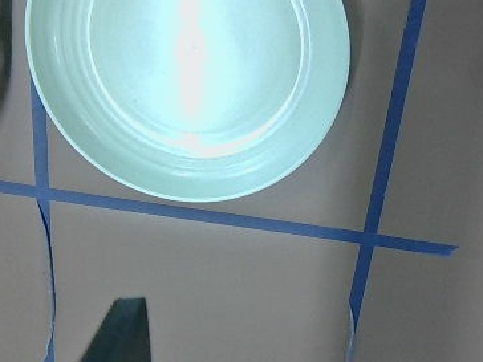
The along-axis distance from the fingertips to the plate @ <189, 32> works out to 243 mm.
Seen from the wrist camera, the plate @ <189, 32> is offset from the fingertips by 79 mm left.
